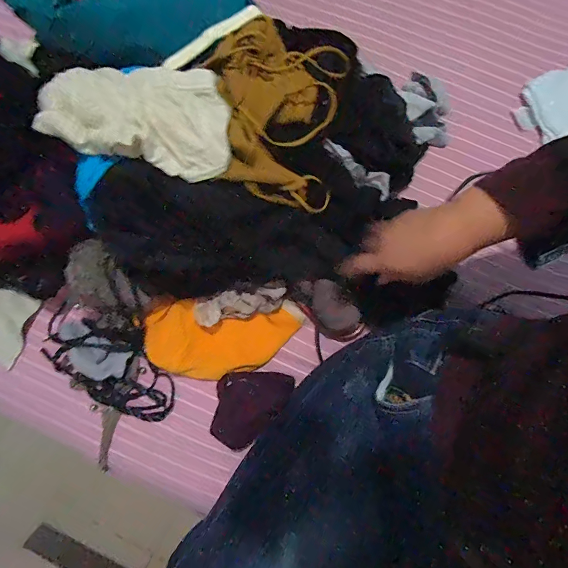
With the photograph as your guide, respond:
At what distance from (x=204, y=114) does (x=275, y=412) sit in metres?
0.372

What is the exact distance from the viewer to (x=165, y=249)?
472mm

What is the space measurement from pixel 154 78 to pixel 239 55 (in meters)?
0.099

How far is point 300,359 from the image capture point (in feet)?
1.737

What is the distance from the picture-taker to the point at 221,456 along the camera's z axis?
0.509m

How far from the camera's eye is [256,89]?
426mm

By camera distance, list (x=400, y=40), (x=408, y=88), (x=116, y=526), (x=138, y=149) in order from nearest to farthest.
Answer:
(x=138, y=149) < (x=408, y=88) < (x=400, y=40) < (x=116, y=526)

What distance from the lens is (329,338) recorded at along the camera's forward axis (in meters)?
0.540

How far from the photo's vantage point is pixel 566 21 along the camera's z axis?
62.3cm

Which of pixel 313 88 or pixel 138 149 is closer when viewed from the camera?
pixel 138 149

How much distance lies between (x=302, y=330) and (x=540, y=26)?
2.136 feet

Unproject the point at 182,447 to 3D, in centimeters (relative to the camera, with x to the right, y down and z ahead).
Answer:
(-14.0, 22.7, 51.0)

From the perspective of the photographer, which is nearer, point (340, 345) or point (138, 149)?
point (138, 149)

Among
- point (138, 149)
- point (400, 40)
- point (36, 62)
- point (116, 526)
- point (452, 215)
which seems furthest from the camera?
point (116, 526)

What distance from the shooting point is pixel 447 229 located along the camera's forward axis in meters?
0.331

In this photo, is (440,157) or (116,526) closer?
(440,157)

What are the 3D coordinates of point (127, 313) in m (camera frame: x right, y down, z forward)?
(-0.202, 0.038, 0.475)

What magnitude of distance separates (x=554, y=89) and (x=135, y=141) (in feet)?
2.062

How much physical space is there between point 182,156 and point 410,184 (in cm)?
36.1

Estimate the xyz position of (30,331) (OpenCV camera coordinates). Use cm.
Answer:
(-36.3, 6.8, 52.7)

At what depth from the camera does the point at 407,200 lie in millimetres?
559

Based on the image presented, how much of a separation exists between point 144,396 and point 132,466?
10.1 centimetres

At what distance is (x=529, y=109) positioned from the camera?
0.576 meters
